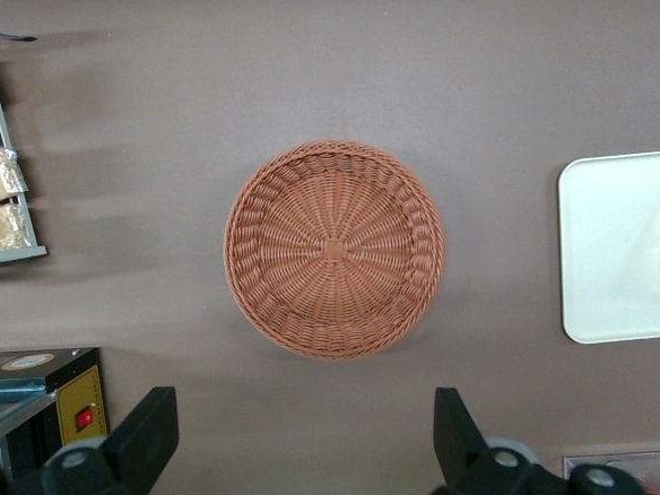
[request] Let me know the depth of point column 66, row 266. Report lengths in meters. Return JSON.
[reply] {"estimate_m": 0.654}
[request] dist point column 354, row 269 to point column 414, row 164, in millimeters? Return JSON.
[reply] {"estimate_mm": 170}
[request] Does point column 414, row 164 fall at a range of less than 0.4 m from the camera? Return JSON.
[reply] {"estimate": false}
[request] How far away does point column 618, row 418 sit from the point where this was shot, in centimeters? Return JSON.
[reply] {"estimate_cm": 63.4}
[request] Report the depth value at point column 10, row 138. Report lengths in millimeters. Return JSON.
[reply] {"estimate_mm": 638}
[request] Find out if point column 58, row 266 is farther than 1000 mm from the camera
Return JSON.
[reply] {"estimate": false}
